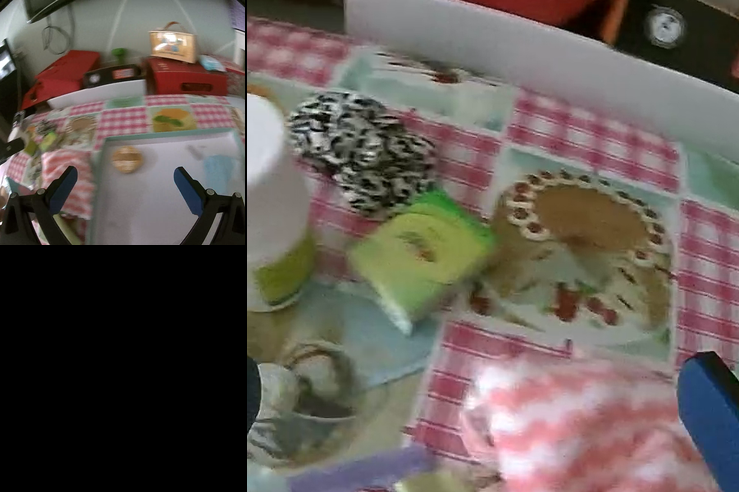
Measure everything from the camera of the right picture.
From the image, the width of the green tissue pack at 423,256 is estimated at 6 centimeters.
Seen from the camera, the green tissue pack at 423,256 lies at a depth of 24 centimeters.
